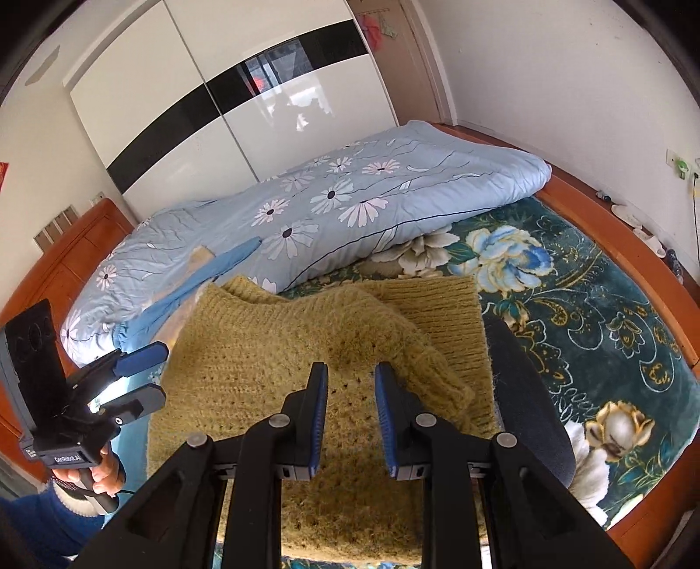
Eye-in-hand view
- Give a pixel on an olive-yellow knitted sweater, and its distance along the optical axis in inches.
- (280, 350), 7 inches
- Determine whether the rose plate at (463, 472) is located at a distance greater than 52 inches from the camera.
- There isn't a rose plate in this view.
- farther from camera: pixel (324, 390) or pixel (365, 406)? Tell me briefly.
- Pixel (365, 406), by depth.
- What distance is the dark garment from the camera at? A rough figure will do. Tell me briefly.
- Depth: 8 inches.
